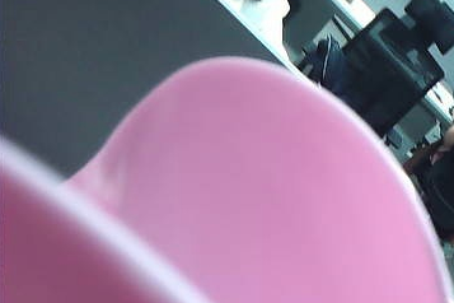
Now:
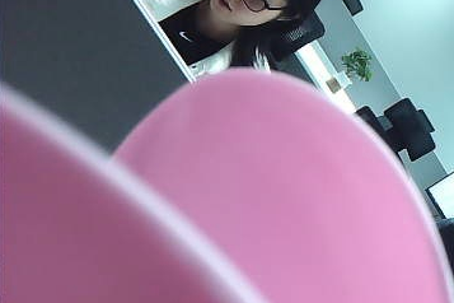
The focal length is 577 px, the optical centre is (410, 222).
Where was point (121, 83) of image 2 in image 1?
out of view
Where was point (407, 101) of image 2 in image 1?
out of view
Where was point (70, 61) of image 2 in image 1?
out of view
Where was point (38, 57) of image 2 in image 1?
out of view
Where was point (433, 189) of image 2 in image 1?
out of view
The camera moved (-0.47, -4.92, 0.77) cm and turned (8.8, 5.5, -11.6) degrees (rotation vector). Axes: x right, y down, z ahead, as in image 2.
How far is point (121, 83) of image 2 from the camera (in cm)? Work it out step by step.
Match in image 1: out of view, so can't triangulate
Depth ≈ 51.3 cm
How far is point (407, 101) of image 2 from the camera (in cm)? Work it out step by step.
Match in image 1: out of view, so can't triangulate
Depth ≈ 291.5 cm
